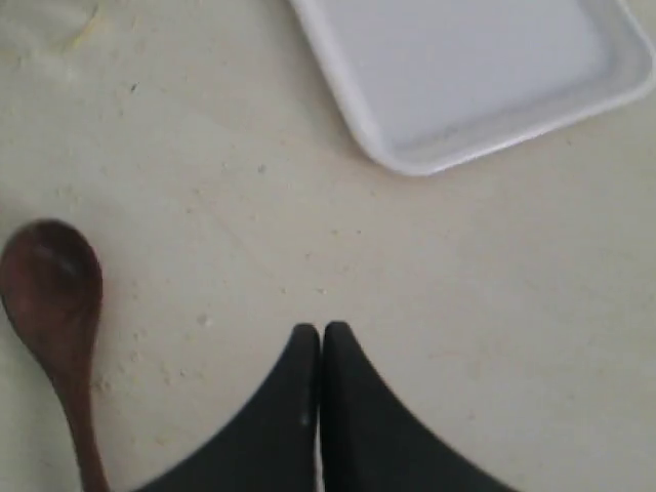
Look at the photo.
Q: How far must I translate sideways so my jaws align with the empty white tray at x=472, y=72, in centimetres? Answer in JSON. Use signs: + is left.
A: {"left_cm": -8.8}
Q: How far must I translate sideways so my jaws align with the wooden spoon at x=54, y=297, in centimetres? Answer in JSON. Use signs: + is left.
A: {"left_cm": 11.0}
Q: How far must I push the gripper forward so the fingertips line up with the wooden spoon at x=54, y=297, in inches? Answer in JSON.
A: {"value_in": 3.4}
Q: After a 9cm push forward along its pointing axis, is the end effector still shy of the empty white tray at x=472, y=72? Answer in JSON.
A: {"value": true}
